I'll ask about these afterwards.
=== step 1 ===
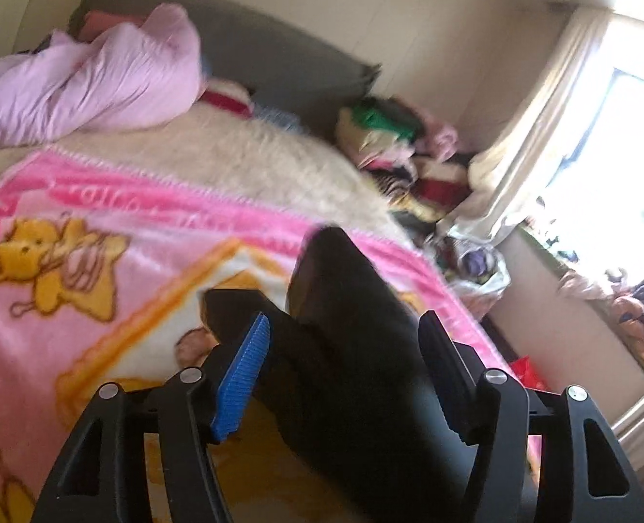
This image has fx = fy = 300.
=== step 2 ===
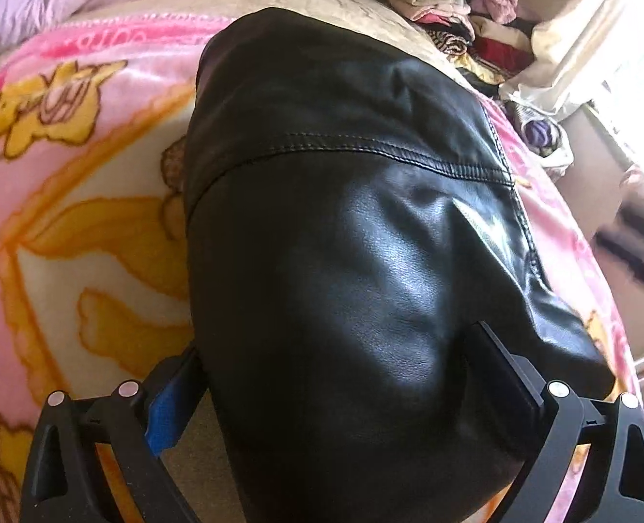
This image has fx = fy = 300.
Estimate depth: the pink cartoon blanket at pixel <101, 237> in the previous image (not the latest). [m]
0.34 metres
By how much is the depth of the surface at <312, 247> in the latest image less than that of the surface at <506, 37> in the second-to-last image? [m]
1.69 metres
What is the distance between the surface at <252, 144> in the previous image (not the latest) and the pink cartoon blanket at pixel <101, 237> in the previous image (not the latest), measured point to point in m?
0.84 metres
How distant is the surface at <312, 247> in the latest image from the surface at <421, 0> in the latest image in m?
1.58 metres
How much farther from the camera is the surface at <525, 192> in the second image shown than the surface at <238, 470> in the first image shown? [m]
0.12 metres
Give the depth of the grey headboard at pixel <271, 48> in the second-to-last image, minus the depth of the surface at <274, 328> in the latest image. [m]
1.40 metres
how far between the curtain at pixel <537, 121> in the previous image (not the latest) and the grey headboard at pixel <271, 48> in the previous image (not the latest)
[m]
1.74 metres
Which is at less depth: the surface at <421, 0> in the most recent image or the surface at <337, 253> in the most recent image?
the surface at <337, 253> in the most recent image
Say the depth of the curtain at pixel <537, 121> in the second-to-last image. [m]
1.35 metres
